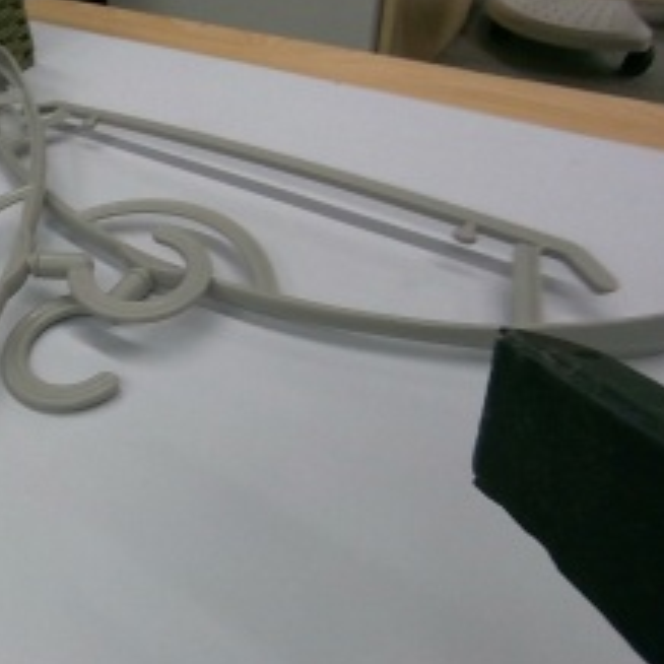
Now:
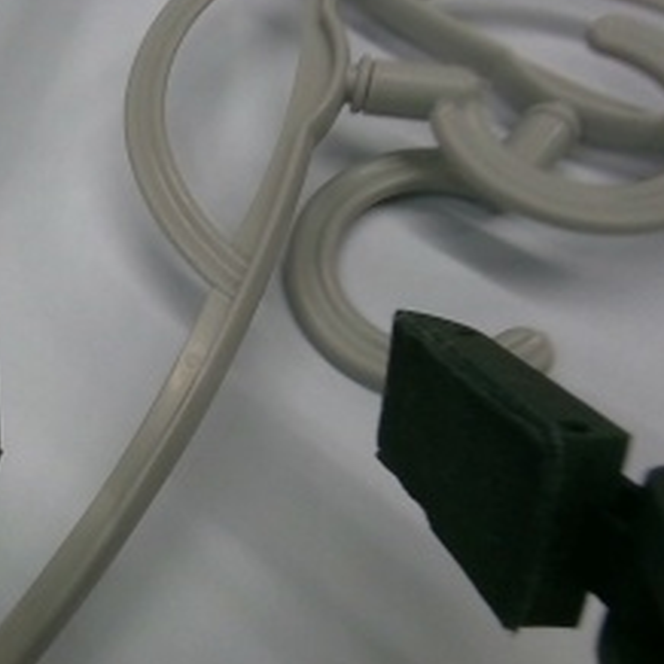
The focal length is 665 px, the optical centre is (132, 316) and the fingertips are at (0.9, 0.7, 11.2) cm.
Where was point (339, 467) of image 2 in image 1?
[16, 451]
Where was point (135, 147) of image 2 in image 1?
out of view
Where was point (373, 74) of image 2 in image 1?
[39, 257]
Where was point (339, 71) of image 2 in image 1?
[23, 256]
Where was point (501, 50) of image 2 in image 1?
[118, 243]
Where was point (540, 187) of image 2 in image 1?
[112, 305]
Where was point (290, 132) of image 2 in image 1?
out of view
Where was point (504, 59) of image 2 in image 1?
[118, 248]
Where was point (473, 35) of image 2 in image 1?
[107, 237]
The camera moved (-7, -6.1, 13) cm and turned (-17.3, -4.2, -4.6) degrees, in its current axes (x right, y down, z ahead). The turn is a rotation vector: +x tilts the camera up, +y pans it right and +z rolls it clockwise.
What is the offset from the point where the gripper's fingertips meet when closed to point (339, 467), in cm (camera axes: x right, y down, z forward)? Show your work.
Match in image 1: (16, 451)
Lens distortion: small
Without the rotation = (16, 451) rotated by (17.3, 4.2, 4.6) degrees = (65, 240)
Disparity in x = 65 - 339 = -274 px
Pixels from centre = 65 - 132 = -67 px
Depth = (focal length * move right - pixels from centre * move ahead) / disparity = (665 * (-7) - (-67) * 13) / (-274) = (-4655 - (-871)) / (-274) = -3784 / (-274) = 13.8 cm
Right of the camera = (x - centre x) * depth / focal length = (339 - 132) * 13.8 / 665 = 4.3 cm
Down from the camera = (y - centre y) * depth / focal length = (467 - 316) * 13.8 / 665 = 3.1 cm
From the fingertips = (right, down, depth) - fingertips = (4.3, 3.1, 13.8) - (0.9, 0.7, 11.2) = (3.4, 2.4, 2.6) cm
Between the fingers? no
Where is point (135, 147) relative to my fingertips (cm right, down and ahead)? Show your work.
Match in image 1: out of view, so can't triangulate
Depth by eye ≈ 15.5 cm
Right of the camera = (x - centre x) * depth / focal length = (135 - 132) * 15.5 / 665 = 0.1 cm
Down from the camera = (y - centre y) * depth / focal length = (147 - 316) * 15.5 / 665 = -3.9 cm
From the fingertips = (right, down, depth) - fingertips = (0.1, -3.9, 15.5) - (0.9, 0.7, 11.2) = (-0.8, -4.6, 4.3) cm
Between the fingers? no
